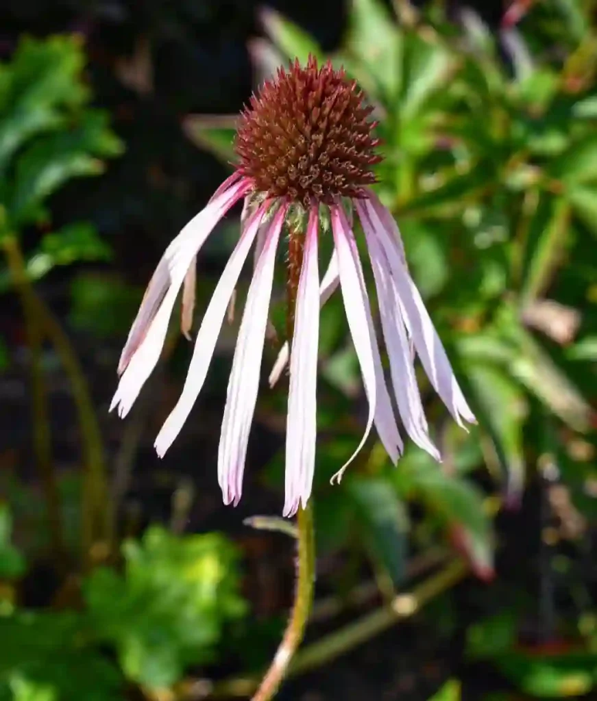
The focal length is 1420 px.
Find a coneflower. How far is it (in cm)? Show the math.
Location: (297, 205)
Endpoints: (286, 514), (310, 58)
Span in pixels = √((310 − 286)² + (514 − 58)²) = 457 px
Actual span ≈ 9.1 cm
Depth = focal length × actual span / span in pixels = 1420 × 9.1 / 457 = 28.3 cm
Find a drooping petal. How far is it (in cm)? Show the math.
Location: (304, 377)
Endpoints: (292, 514), (315, 207)
Span in pixels = √((315 − 292)² + (514 − 207)²) = 308 px
Actual span ≈ 5.8 cm
Depth = focal length × actual span / span in pixels = 1420 × 5.8 / 308 = 26.7 cm
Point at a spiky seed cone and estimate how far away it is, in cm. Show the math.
Location: (308, 137)
Endpoints: (264, 83), (356, 196)
Span in pixels = √((356 − 264)² + (196 − 83)²) = 146 px
Actual span ≈ 3.1 cm
Depth = focal length × actual span / span in pixels = 1420 × 3.1 / 146 = 30.2 cm
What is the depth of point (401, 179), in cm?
44.8
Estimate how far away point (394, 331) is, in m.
0.281
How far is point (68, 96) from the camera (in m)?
0.442
